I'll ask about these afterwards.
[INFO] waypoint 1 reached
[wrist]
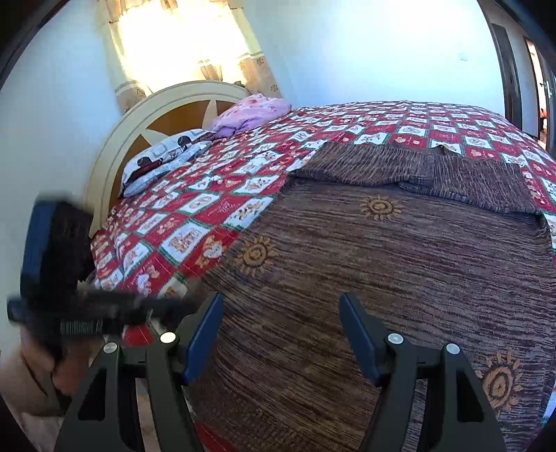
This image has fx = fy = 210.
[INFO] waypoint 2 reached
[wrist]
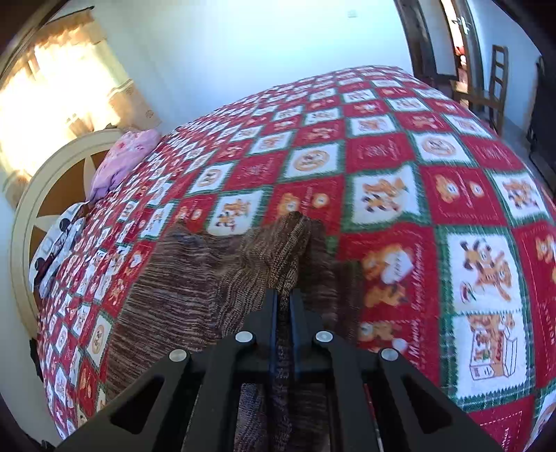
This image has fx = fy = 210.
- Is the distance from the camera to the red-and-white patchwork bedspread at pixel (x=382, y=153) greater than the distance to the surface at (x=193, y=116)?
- nope
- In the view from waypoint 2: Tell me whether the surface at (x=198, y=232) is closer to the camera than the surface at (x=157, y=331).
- nope
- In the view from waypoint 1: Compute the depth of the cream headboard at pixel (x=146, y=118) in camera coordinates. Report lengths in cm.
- about 102.3cm
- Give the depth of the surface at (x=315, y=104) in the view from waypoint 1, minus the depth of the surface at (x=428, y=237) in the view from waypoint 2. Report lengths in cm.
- 199.5cm
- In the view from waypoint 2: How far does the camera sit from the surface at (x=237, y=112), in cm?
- about 76.5cm
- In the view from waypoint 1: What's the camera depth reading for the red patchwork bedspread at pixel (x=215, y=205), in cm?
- about 40.9cm
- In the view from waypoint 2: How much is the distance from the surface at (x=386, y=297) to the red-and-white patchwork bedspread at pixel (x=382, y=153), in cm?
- about 19.6cm
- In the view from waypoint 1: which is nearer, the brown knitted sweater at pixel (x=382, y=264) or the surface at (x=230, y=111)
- the brown knitted sweater at pixel (x=382, y=264)
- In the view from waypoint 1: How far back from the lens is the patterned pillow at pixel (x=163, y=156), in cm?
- about 92.3cm
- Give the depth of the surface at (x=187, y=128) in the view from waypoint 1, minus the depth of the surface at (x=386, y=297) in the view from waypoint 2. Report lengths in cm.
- 114.9cm
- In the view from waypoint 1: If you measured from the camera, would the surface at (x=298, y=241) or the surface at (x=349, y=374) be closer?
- the surface at (x=349, y=374)
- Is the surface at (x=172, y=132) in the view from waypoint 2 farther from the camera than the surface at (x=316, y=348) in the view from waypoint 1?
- yep
